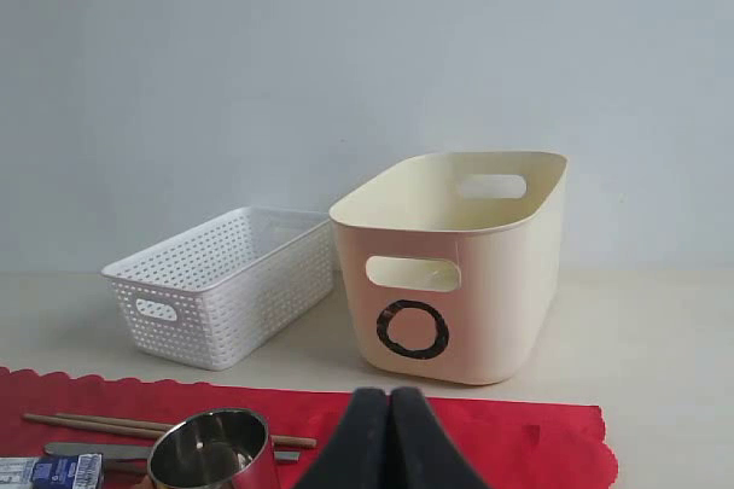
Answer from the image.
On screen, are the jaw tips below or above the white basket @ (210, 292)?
Below.
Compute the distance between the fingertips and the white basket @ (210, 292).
16 inches.
